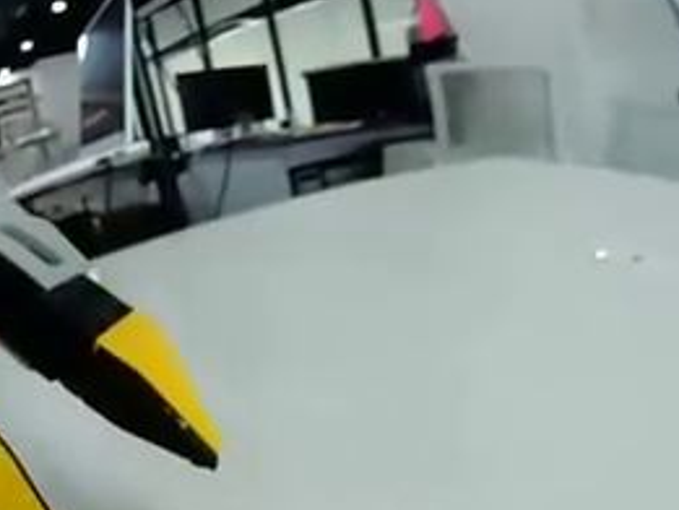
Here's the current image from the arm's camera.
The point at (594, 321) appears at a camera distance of 30.3 cm.
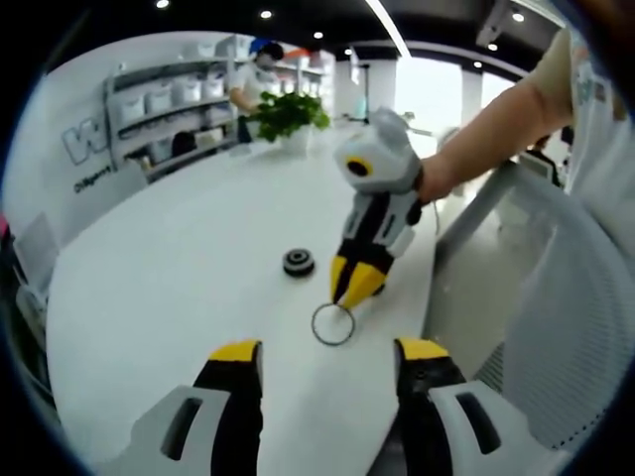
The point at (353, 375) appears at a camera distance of 16.8 cm.
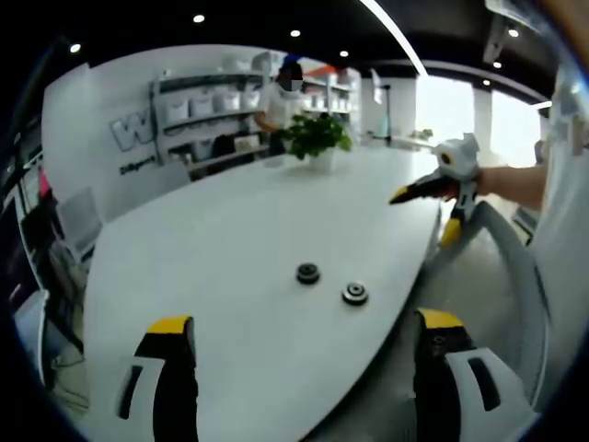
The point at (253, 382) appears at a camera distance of 18.8 cm.
